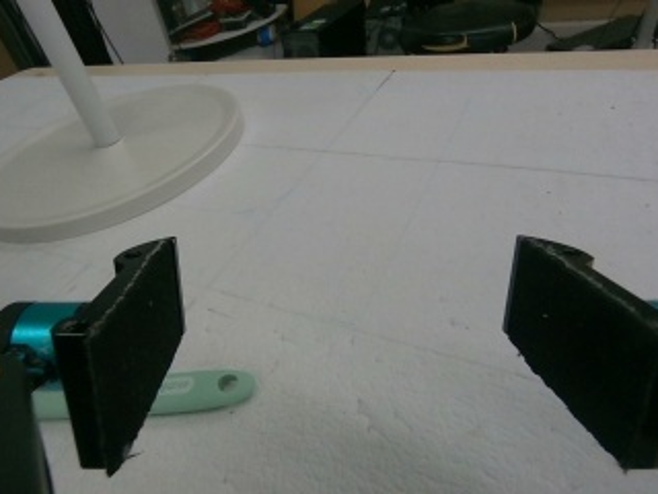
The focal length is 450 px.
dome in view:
no
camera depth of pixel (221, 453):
14.2 cm
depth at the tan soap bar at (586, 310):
not in this picture
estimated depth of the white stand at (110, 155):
30.9 cm
